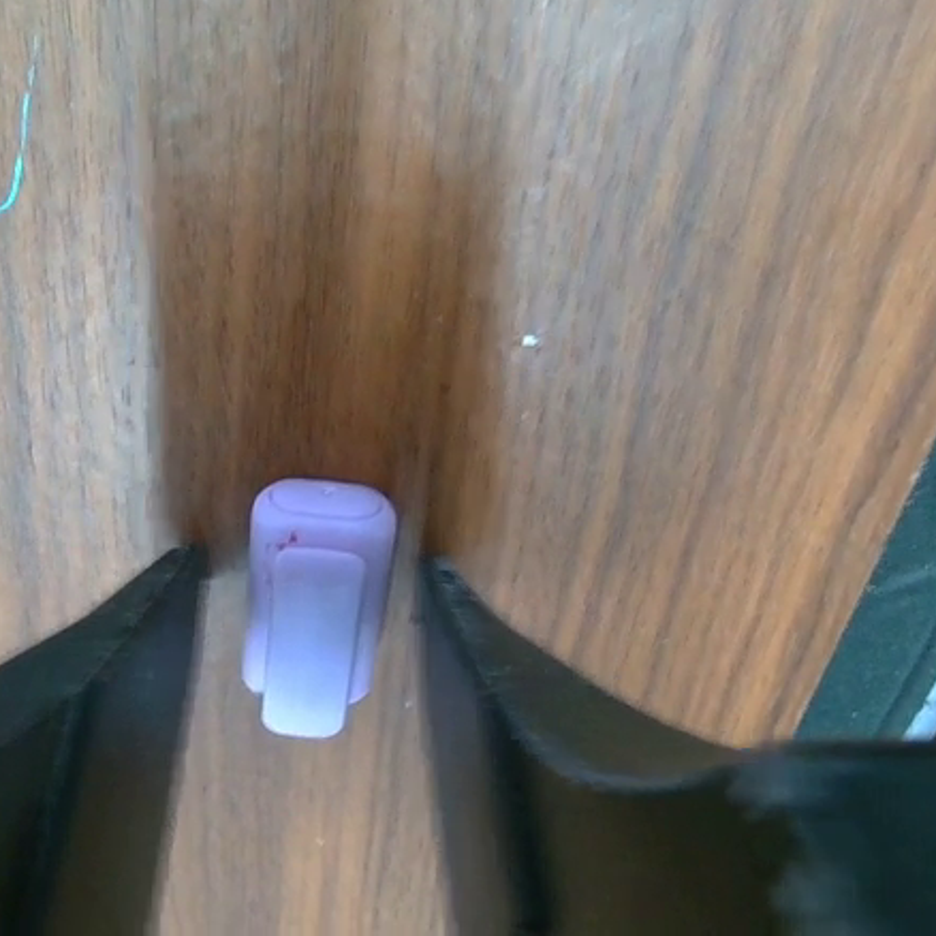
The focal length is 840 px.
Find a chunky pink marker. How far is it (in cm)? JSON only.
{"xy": [323, 535], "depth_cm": 13.1}
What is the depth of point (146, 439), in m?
0.139
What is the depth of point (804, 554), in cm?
14.7
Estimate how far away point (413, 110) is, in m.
0.114
